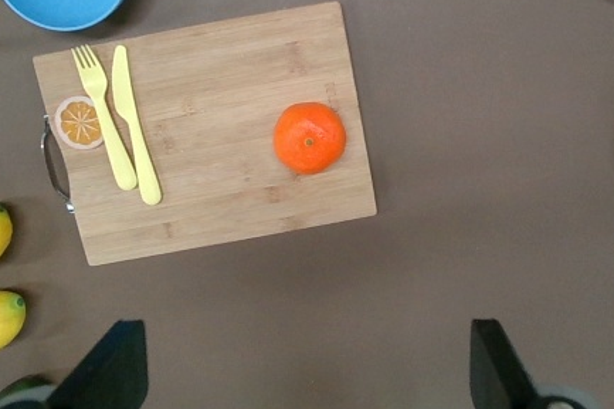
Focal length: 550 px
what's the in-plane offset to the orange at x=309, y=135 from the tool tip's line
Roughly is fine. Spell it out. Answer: left twenty-five millimetres; up eighteen millimetres
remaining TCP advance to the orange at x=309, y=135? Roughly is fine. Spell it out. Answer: three hundred seventy-nine millimetres
